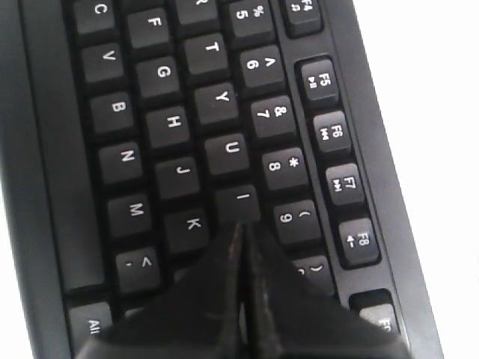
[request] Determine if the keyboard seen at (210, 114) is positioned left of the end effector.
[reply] yes
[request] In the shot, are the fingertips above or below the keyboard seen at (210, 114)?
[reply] below
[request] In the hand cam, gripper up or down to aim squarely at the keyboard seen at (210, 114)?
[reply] up
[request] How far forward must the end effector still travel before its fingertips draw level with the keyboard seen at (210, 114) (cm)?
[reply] ~3.3 cm
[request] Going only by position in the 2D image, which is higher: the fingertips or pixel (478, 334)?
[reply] the fingertips
